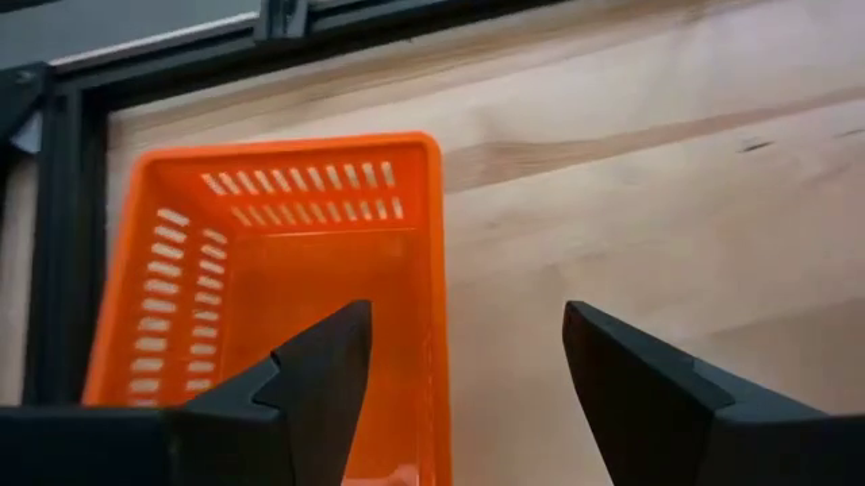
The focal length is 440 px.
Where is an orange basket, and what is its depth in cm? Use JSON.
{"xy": [277, 292], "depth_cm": 19.9}
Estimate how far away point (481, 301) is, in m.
0.19
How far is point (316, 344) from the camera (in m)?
0.08
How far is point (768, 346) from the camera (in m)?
0.18
